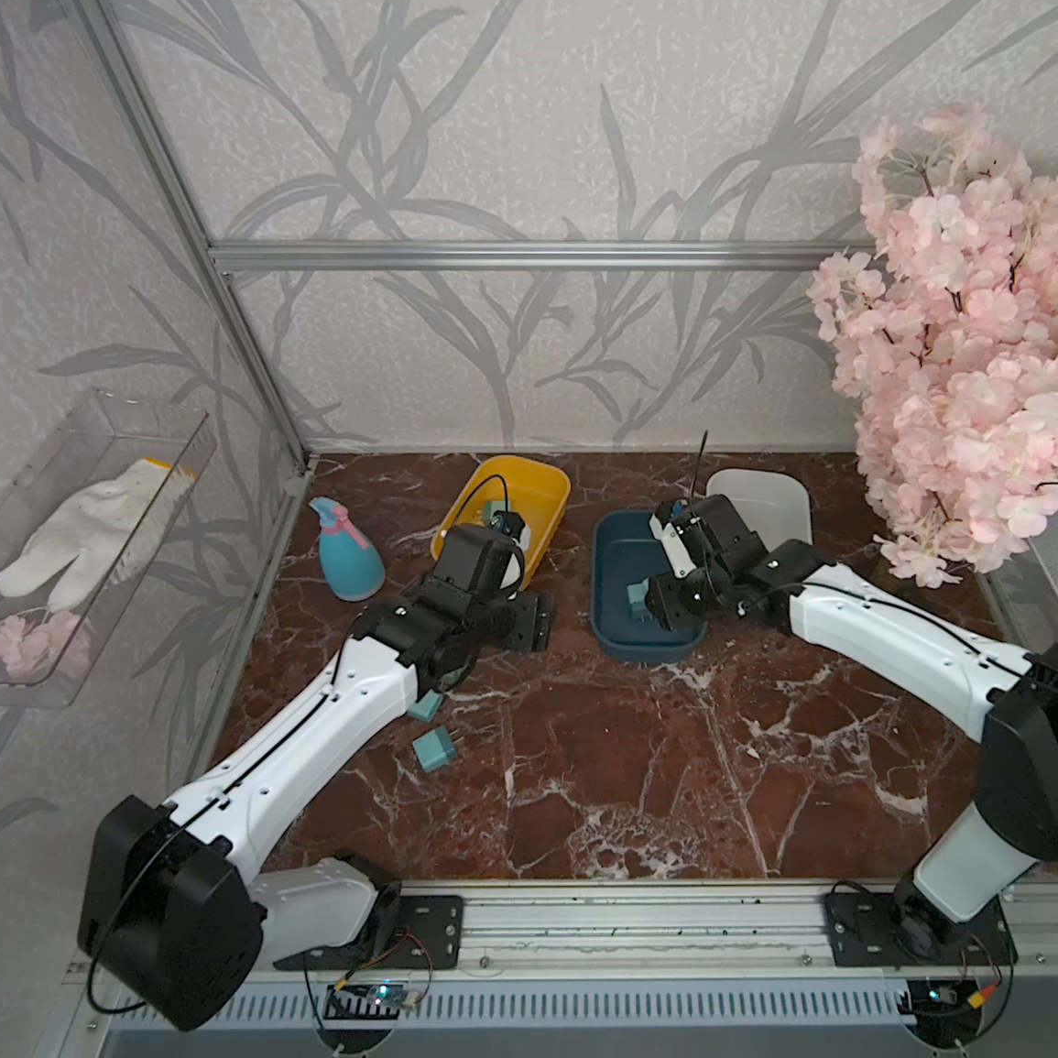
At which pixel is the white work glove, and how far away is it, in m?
(105, 531), 0.697 m
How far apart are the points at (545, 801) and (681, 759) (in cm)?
18.2
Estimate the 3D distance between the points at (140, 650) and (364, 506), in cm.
40.2
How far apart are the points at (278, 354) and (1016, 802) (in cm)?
112.5
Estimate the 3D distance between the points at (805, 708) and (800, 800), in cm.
12.5
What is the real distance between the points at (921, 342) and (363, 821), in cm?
84.7
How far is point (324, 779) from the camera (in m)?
0.487
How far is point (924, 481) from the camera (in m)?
0.624
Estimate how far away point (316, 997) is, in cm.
71.3
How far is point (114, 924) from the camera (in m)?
0.411
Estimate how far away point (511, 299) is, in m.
1.044
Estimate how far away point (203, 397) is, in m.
0.992
